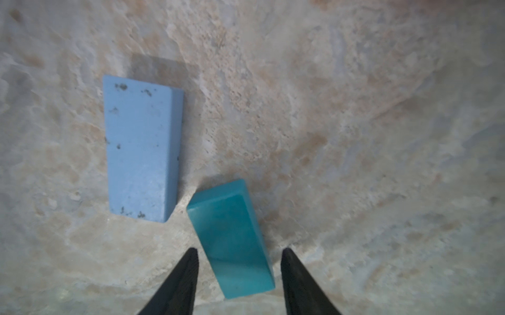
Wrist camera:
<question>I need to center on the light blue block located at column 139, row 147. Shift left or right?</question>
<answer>Left.</answer>
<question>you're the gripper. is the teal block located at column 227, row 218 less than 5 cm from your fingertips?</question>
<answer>Yes.</answer>
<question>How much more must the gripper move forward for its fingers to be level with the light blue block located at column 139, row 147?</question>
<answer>0.9 cm.</answer>
